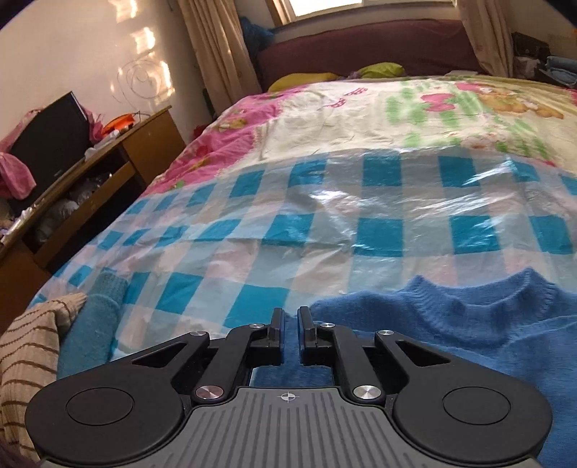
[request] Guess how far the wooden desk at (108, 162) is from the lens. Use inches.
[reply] 40.9 in.
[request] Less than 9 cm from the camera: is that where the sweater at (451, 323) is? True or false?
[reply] False.
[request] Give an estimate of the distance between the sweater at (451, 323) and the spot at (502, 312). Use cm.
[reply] 4.9 cm.
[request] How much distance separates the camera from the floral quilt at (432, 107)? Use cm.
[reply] 52.0 cm.
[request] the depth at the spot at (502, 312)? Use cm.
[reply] 16.8 cm.
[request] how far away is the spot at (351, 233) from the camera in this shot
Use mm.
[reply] 308 mm.
